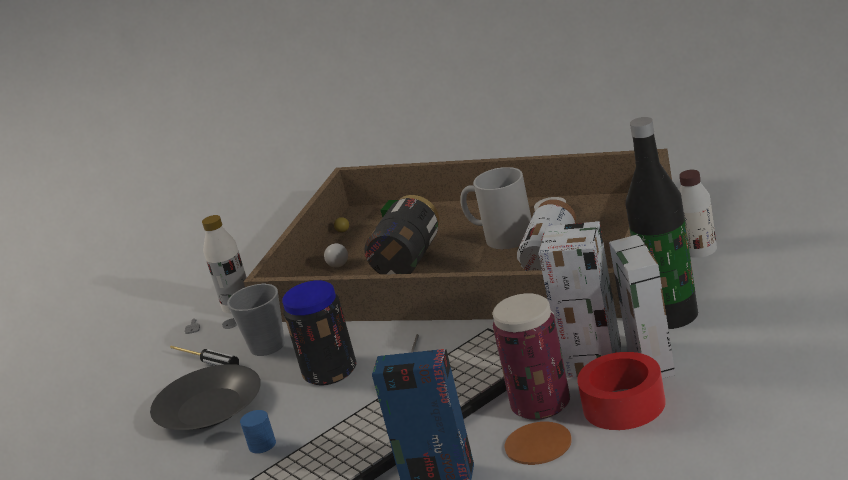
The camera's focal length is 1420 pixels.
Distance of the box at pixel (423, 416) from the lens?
about 1.72 meters
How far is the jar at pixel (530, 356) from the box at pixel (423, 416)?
about 0.17 meters
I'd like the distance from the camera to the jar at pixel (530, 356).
about 1.80 meters
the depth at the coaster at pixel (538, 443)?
about 1.80 meters
